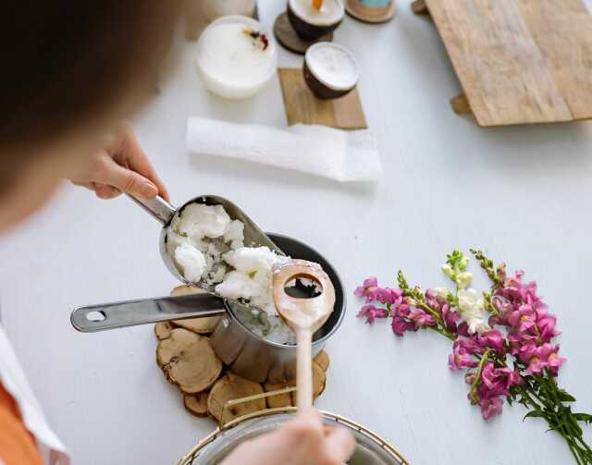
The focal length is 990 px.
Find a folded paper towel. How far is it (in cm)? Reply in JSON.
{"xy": [290, 147], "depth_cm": 132.7}
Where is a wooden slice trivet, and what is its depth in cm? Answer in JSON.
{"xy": [214, 374], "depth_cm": 113.2}
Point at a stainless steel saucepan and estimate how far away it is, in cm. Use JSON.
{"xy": [209, 303], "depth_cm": 107.7}
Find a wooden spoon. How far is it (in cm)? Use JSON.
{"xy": [303, 317], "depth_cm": 97.6}
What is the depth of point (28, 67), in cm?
64.9
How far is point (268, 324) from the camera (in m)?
1.095
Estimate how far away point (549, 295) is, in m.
1.315
